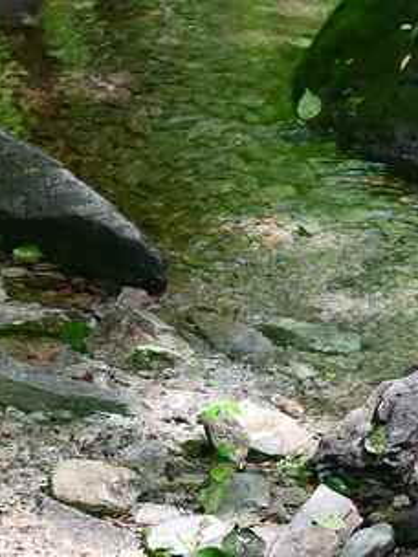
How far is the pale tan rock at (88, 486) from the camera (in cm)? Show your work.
Endpoints: (49, 474), (138, 496)
Physical size: about 27.3 cm
Size in pixels = sqrt((138 - 49)^2 + (496 - 474)^2) = 92 px
Focal length: about 2560 px
Depth = focal length * physical size / size in pixels = 2560 * 27.3 / 92 = 759.7 cm
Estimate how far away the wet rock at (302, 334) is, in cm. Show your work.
Endpoints: (257, 327), (362, 342)
Physical size: about 41.1 cm
Size in pixels = sqrt((362 - 257)^2 + (342 - 327)^2) = 106 px
Depth = focal length * physical size / size in pixels = 2560 * 41.1 / 106 = 992.6 cm
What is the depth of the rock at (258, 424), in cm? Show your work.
Endpoints: (200, 415), (319, 440)
Physical size: about 39.4 cm
Size in pixels = sqrt((319 - 200)^2 + (440 - 415)^2) = 122 px
Depth = focal length * physical size / size in pixels = 2560 * 39.4 / 122 = 826.8 cm
